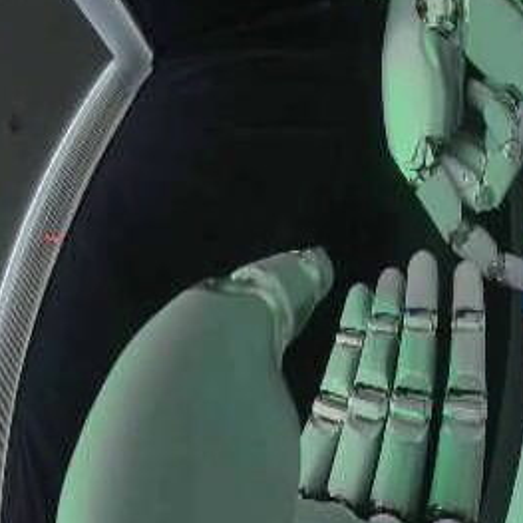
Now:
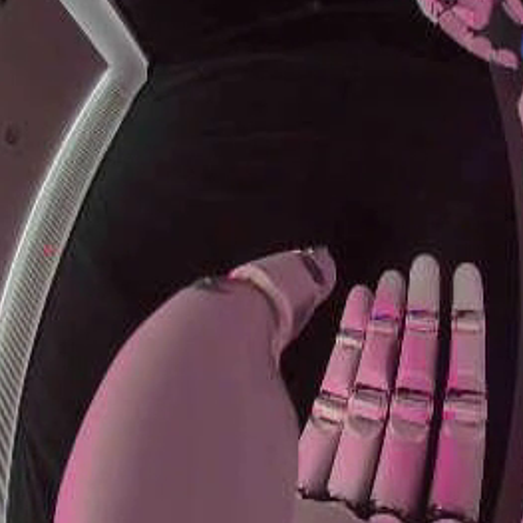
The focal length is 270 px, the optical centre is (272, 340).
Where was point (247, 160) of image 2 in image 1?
[249, 157]
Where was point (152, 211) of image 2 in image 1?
[153, 205]
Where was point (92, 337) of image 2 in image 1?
[91, 328]
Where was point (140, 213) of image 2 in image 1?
[141, 207]
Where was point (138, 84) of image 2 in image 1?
[142, 76]
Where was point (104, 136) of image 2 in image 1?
[107, 128]
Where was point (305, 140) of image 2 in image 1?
[307, 139]
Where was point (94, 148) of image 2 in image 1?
[97, 139]
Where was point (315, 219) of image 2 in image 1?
[315, 219]
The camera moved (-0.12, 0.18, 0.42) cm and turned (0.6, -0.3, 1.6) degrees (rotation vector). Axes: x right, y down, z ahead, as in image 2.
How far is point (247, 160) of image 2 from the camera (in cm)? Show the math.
Same point in image 1: (249, 157)
Lens distortion: too large to triangulate
Depth by eye ≈ 72.0 cm
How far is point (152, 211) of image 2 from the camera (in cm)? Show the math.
Same point in image 1: (153, 205)
Lens distortion: too large to triangulate
Depth by eye ≈ 81.5 cm
